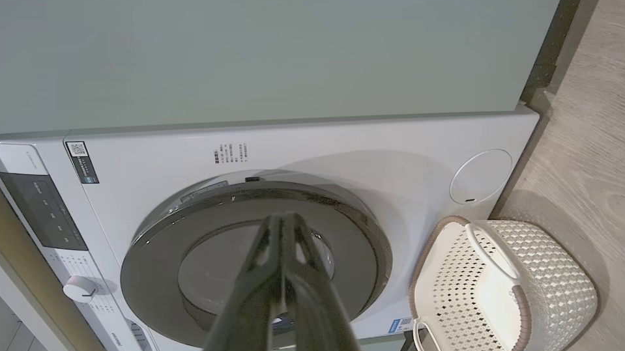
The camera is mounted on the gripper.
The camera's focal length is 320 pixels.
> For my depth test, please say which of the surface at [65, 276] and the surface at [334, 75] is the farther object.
The surface at [65, 276]
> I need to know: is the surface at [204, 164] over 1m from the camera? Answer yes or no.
No
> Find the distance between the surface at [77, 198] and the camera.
0.424m
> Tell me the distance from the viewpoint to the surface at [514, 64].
0.458m
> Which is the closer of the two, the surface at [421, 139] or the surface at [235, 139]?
The surface at [235, 139]
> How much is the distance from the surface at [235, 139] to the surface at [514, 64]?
0.397m
